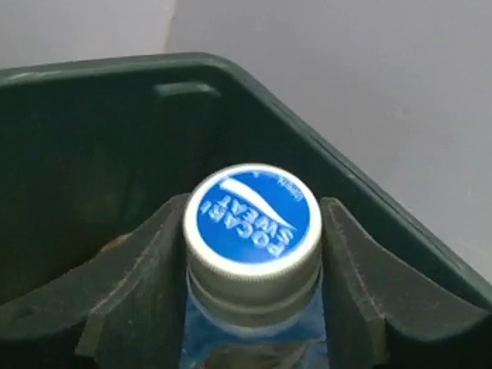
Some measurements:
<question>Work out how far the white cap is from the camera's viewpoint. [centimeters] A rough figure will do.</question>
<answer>approx. 12 centimeters</answer>
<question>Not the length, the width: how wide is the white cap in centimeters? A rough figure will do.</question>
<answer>approx. 3 centimeters</answer>
